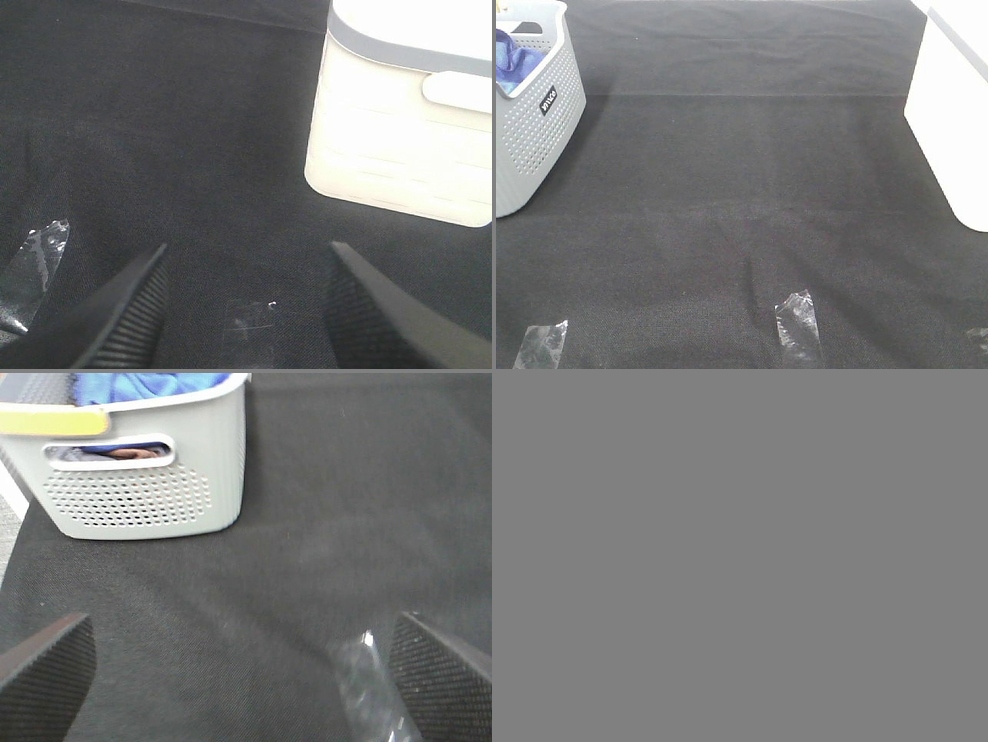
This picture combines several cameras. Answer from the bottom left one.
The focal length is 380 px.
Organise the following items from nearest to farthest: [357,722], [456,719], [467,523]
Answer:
1. [456,719]
2. [357,722]
3. [467,523]

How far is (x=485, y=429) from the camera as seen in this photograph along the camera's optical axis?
578mm

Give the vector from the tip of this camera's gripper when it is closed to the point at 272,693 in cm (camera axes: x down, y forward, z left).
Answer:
(10.7, 22.5, -2.6)

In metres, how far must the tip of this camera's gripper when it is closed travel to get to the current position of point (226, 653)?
0.264

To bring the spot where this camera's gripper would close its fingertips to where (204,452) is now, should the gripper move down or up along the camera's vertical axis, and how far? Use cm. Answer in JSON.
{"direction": "up", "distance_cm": 11.7}

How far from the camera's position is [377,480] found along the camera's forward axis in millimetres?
520

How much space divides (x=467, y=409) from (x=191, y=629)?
557mm

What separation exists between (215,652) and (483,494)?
393 mm

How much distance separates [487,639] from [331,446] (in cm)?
32.8

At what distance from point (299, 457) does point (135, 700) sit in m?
0.385

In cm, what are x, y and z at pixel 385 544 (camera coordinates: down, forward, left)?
(0.5, 44.7, -16.6)

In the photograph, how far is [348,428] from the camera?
60.1 cm

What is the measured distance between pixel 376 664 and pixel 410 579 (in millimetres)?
110

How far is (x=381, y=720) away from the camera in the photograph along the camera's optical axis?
326mm

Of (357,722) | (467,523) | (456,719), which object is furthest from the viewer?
(467,523)

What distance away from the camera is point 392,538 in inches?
17.81

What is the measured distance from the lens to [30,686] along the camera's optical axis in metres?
0.086

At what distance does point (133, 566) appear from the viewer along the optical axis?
0.446m

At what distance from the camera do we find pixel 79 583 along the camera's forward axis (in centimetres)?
43.5

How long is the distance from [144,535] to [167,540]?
0.096ft

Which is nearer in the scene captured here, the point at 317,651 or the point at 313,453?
the point at 317,651

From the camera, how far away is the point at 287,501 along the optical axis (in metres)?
0.502

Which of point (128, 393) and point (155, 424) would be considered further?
point (128, 393)

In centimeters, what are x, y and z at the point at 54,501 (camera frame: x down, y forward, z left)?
(-4.2, 41.3, 20.5)

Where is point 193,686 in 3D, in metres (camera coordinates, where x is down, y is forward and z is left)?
(0.136, 0.354, 0.047)

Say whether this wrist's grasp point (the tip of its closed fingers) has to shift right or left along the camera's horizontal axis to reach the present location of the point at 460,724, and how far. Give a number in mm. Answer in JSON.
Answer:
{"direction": "right", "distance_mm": 50}
